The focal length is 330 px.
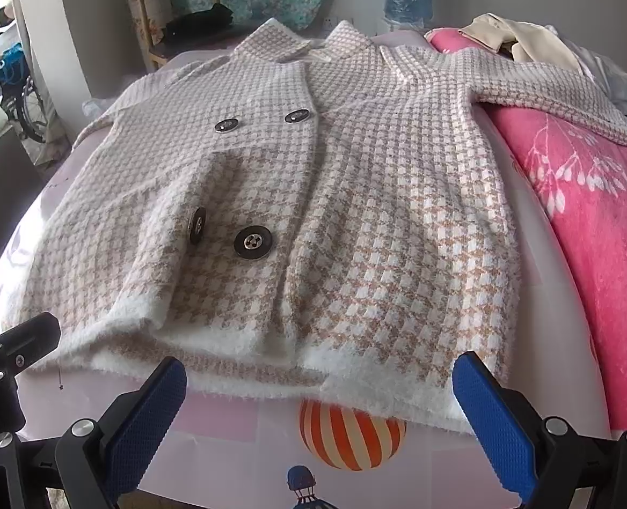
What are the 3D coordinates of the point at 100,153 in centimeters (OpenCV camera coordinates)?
(-26.0, -12.6, 33.2)

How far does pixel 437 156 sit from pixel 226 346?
24.8 cm

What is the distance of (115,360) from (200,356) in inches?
2.51

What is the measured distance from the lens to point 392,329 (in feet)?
0.600

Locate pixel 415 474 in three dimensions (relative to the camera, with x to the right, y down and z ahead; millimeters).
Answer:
(56, 119, 145)

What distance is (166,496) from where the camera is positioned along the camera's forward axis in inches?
5.31

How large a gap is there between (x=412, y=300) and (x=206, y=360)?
12.8 cm

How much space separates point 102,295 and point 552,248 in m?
0.345

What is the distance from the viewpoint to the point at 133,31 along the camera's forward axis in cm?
132.4

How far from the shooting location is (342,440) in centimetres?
16.1

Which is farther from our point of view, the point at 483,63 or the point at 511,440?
the point at 483,63

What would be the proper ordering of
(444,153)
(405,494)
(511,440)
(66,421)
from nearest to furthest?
(511,440), (405,494), (66,421), (444,153)

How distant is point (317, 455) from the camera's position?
15.6 centimetres

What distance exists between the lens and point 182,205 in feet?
0.727

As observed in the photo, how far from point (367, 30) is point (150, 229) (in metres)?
1.861

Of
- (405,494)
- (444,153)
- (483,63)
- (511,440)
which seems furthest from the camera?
(483,63)

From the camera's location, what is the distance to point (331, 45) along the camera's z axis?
0.518 metres

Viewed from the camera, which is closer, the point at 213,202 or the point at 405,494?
the point at 405,494

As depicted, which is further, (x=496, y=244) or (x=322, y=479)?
(x=496, y=244)

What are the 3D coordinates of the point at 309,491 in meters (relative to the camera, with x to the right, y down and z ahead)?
(-0.002, 0.126, 0.144)

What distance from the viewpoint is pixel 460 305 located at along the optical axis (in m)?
0.195

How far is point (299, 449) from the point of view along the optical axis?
159mm

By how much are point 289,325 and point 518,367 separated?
0.466ft
